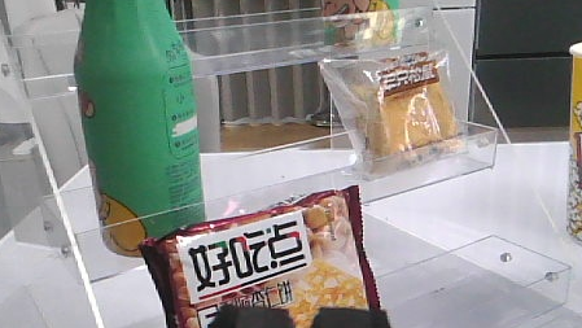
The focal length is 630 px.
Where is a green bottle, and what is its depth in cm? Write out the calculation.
Position in the image: (138, 106)
Opposite edges: (79, 96), (191, 80)
Size in the image = sqrt((191 - 79)^2 + (96 - 80)^2) = 113 px
Actual size: about 6.2 cm
Depth = focal length * actual size / size in the image = 630 * 6.2 / 113 = 34.6 cm
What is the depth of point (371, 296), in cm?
41.2
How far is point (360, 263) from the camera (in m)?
0.407
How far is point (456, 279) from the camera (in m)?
0.550
